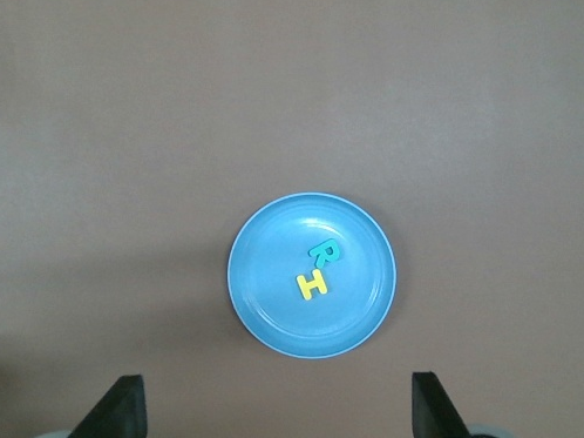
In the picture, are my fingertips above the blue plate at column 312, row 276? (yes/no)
no
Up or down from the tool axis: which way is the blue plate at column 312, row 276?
down
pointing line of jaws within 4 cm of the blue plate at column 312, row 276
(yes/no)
no
